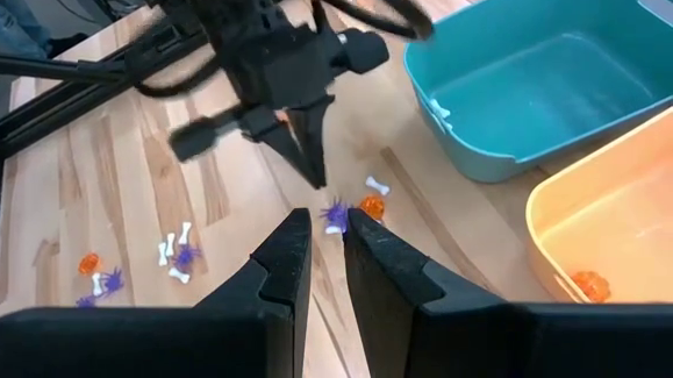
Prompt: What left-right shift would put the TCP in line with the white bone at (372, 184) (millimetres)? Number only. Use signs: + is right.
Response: 62

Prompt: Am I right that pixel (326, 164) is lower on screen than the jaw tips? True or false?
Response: false

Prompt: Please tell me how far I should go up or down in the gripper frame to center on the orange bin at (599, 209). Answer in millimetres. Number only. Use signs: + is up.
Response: -79

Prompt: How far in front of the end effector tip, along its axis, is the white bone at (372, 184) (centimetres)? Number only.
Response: 24.2

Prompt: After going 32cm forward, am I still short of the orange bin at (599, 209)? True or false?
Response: false

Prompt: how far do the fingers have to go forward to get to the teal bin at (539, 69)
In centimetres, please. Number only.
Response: 28.2

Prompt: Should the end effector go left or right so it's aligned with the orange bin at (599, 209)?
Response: right

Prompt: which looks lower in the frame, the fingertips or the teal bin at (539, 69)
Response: the fingertips

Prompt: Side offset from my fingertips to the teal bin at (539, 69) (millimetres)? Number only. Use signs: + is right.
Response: 227

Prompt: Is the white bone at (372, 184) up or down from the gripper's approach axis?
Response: down

